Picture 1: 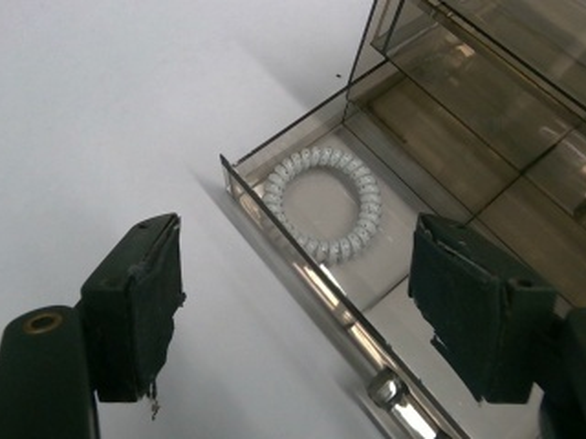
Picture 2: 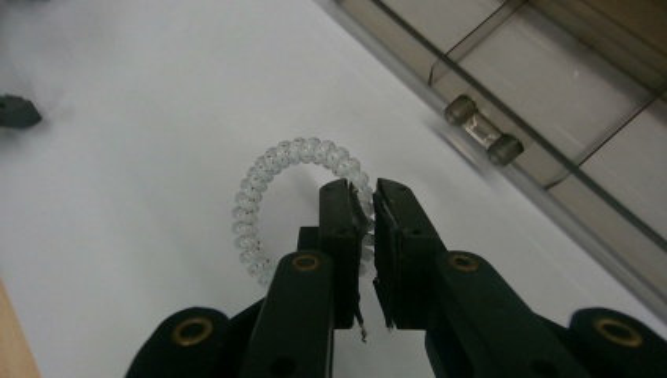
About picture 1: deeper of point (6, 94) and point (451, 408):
point (6, 94)
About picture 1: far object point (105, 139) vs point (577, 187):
point (105, 139)
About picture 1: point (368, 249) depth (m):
0.174
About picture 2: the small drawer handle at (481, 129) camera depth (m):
0.147
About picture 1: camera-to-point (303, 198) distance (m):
0.180
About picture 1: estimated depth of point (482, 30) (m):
0.135
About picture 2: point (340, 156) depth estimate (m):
0.114
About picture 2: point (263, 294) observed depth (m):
0.160
